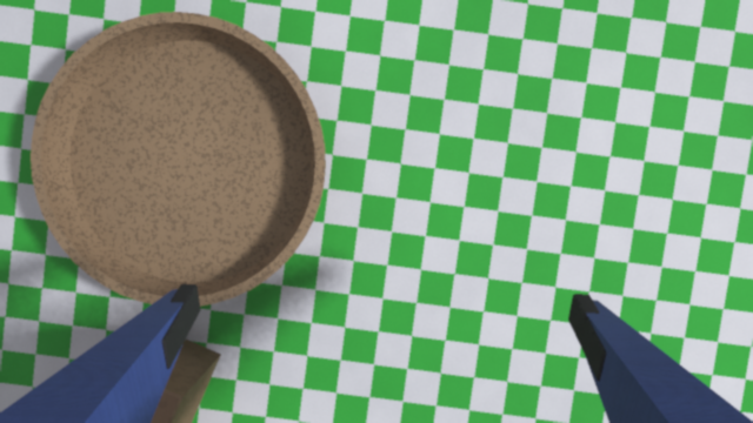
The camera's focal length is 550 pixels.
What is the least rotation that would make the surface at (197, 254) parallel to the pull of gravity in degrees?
Around 90 deg

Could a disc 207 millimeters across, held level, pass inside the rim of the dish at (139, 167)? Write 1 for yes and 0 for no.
0

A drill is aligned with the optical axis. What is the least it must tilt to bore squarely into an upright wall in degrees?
Around 87 deg

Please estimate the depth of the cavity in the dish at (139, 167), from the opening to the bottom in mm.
Around 14 millimeters

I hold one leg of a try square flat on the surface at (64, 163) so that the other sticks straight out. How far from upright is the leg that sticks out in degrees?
Around 70 deg

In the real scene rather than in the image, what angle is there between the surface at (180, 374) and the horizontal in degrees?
Around 90 deg

